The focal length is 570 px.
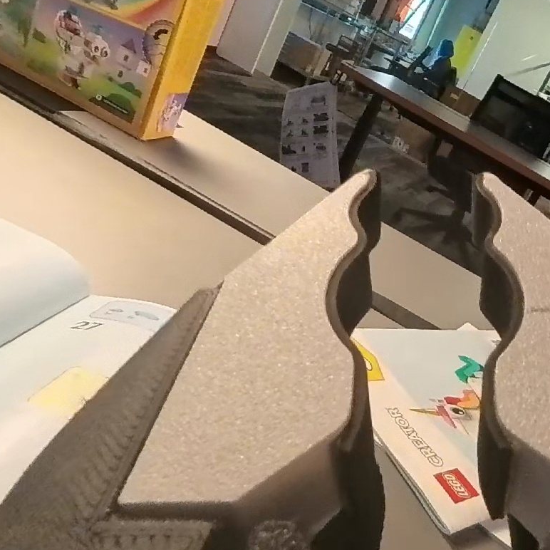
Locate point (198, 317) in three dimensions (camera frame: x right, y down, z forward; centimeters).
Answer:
(-1.0, 0.6, 9.7)

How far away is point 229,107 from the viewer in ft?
13.066

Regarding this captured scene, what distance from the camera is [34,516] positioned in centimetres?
7.5

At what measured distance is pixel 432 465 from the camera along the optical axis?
24.4 cm

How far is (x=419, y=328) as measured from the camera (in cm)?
36.3

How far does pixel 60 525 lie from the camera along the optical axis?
0.239 feet

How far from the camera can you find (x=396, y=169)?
444.6 centimetres

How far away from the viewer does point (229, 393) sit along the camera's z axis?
0.083 metres

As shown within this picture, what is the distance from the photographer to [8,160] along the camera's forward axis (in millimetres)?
357

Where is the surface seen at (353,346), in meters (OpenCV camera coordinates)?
(0.012, 0.010, 0.085)

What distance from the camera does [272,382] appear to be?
3.27 inches
